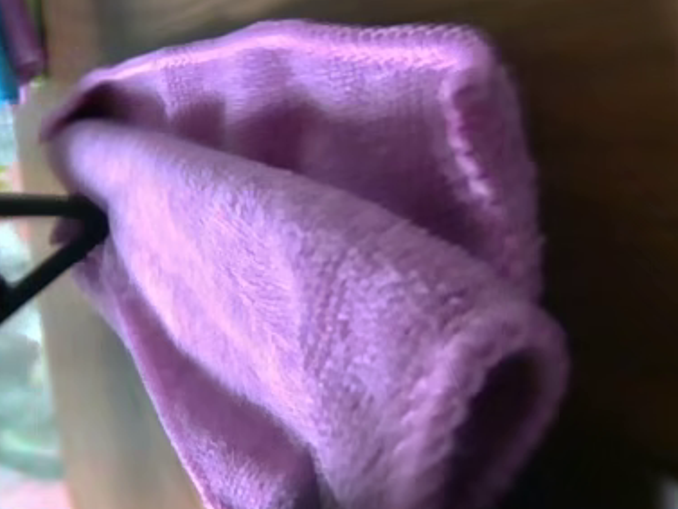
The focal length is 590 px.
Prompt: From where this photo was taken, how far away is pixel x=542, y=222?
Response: 0.071 meters

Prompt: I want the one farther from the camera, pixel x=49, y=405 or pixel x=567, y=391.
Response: pixel x=49, y=405

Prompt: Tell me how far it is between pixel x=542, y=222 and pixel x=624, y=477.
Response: 0.031 meters

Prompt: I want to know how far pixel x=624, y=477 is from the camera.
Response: 0.065 meters

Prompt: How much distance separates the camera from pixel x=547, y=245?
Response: 0.071 meters

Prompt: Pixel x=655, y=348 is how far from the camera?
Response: 0.060 meters

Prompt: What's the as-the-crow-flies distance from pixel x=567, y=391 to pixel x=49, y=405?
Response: 1.346 meters

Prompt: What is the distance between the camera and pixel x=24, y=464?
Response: 1.241 meters

